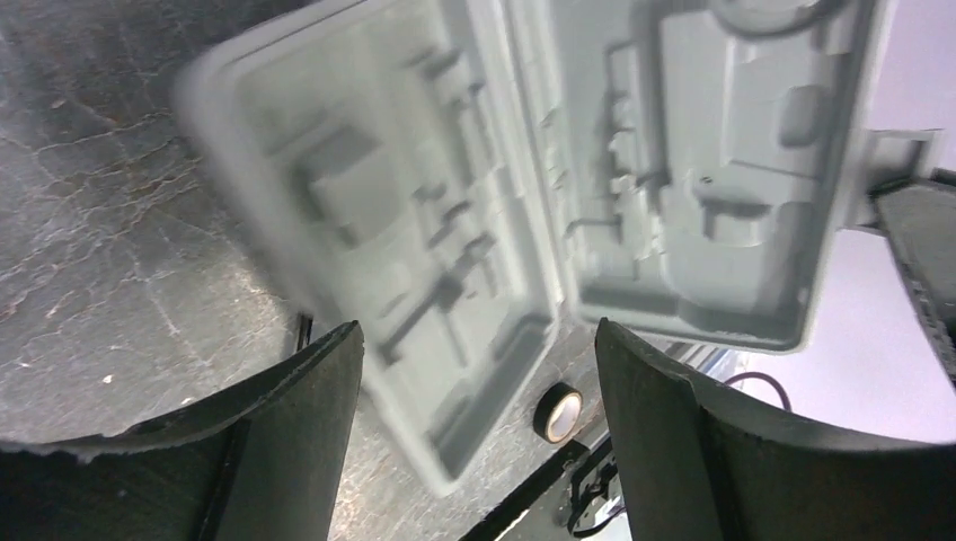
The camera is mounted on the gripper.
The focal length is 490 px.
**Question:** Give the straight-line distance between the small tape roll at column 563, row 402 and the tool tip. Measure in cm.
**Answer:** Roughly 21.2 cm

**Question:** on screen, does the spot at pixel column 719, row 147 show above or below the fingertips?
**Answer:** Above

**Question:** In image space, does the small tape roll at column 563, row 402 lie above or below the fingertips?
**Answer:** Below

